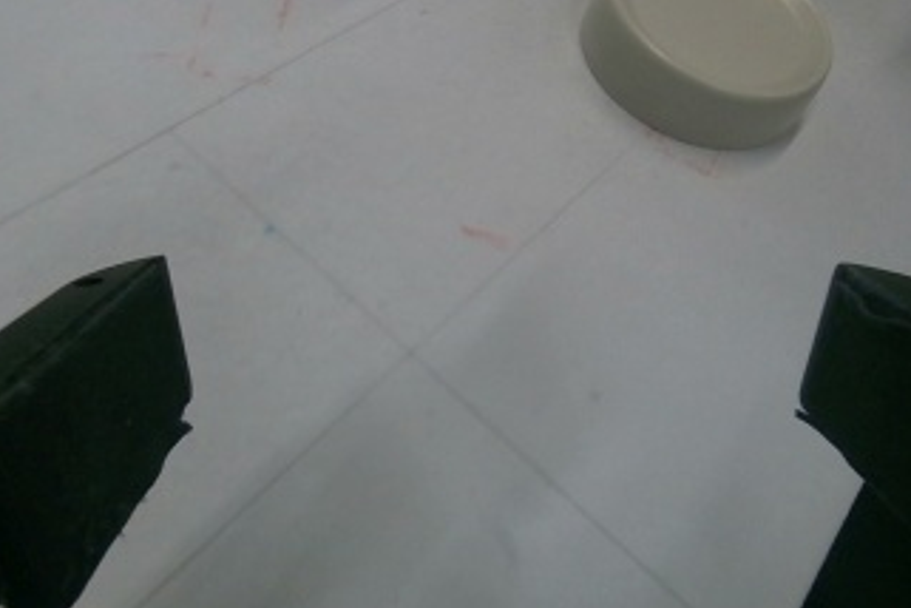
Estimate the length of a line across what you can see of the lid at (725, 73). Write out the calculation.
Physical span ≈ 7.7 cm
Opposite edges: (591, 73), (827, 73)
Span in pixels = 827 − 591 = 236 px
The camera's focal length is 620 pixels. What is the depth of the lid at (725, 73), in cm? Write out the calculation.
Distance from the camera = focal length × physical span ÷ span in pixels = 620 × 7.7 ÷ 236 = 20.2 cm
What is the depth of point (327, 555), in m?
0.129
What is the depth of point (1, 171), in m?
0.154
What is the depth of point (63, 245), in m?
0.148
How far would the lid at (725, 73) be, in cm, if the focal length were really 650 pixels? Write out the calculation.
Distance from the camera = focal length × physical span ÷ span in pixels = 650 × 7.7 ÷ 236 = 21.2 cm
